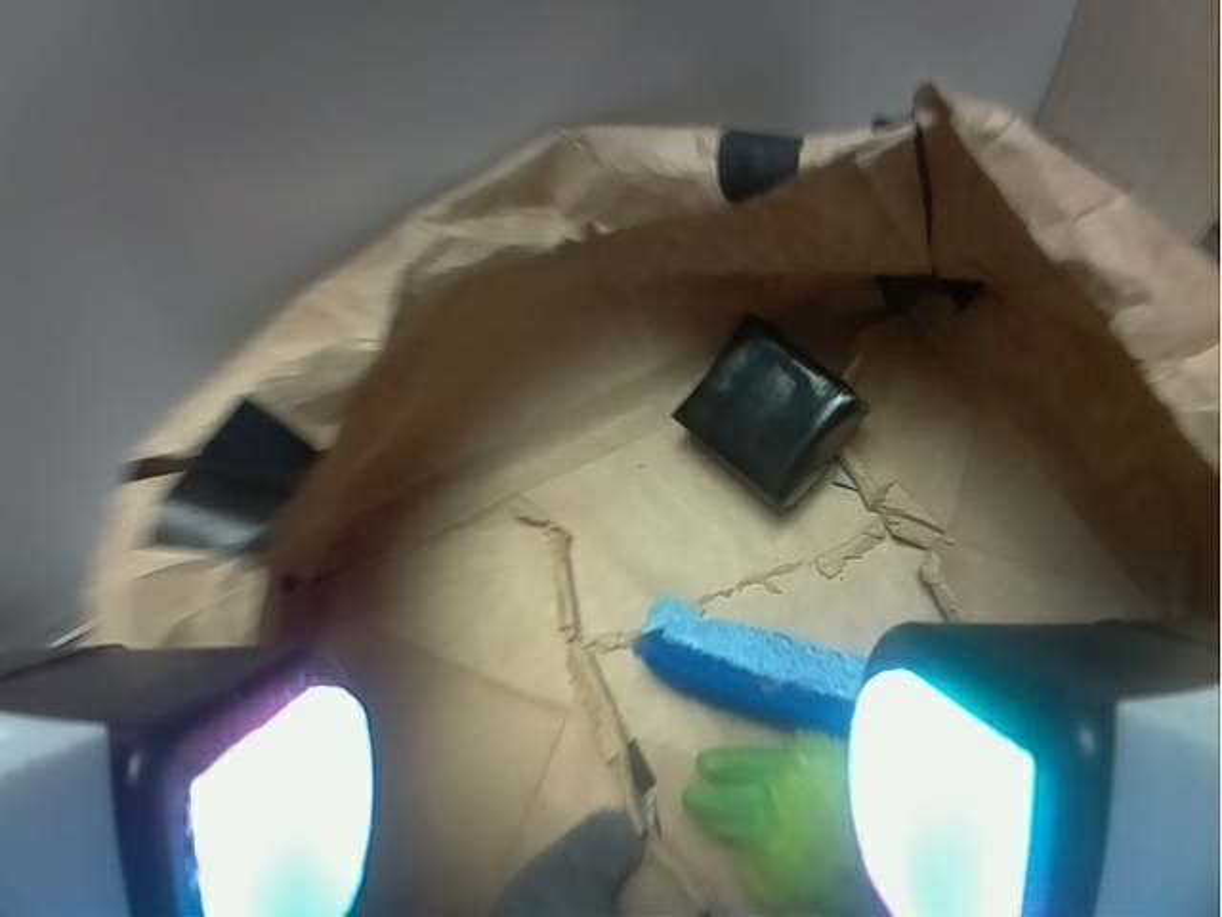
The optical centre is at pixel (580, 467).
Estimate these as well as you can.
(1) Using a camera-centered coordinate system with x forward, y right, z down, where is the blue sponge, in mm?
Solution: (164, 46, 53)
